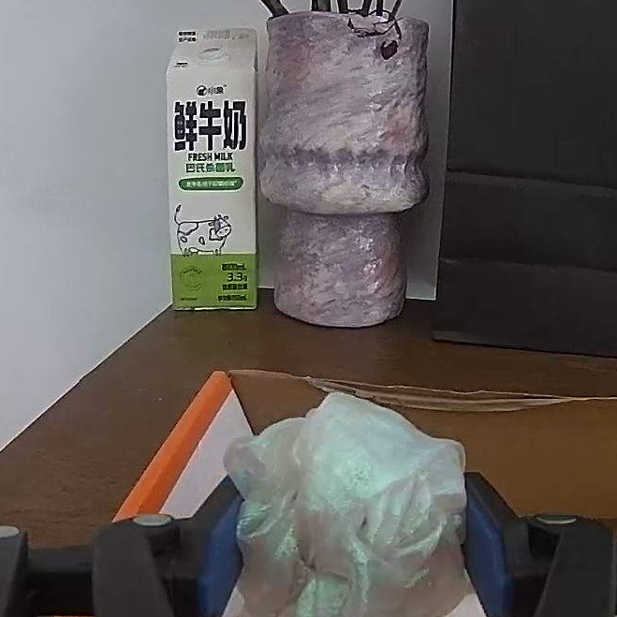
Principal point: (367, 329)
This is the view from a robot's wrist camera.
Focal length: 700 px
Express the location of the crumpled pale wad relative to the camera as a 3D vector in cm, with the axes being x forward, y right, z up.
(12.4, 0.0, -3.8)
